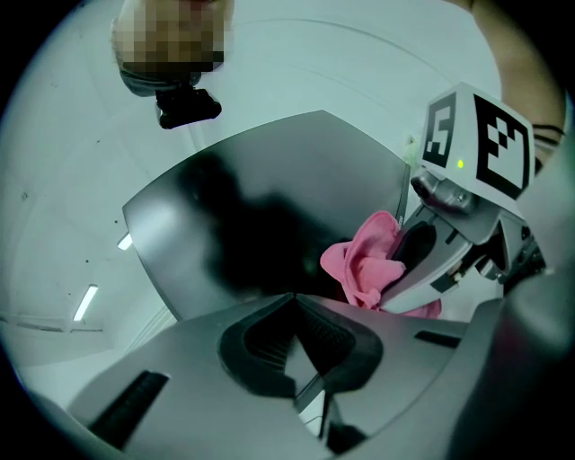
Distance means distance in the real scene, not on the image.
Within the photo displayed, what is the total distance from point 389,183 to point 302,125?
254mm

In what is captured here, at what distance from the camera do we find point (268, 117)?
95.6 centimetres

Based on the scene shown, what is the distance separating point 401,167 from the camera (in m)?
0.32

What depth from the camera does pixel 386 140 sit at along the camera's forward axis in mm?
562

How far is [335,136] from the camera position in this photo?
0.974ft

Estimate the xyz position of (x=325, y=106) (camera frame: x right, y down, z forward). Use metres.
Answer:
(0.217, -0.753, 0.639)

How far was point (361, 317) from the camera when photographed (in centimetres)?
6.6

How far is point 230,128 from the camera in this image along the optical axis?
4.466 ft

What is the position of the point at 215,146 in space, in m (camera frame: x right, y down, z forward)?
(-0.137, -0.154, 0.208)

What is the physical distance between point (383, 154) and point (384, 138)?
0.44 metres

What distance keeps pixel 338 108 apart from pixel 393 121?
0.32m

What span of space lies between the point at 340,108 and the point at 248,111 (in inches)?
36.17

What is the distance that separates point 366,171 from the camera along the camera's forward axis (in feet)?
0.86

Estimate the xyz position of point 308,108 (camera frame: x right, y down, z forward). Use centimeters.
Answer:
(12.4, -80.6, 71.2)

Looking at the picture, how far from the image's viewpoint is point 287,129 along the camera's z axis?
26.8 centimetres

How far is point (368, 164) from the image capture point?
10.86 inches

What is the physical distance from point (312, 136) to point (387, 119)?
23.57 inches

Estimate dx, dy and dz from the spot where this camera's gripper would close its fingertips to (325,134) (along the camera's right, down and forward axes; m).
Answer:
(0.081, -0.292, 0.180)

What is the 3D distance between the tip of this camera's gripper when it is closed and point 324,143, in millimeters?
306

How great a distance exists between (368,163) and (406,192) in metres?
0.13
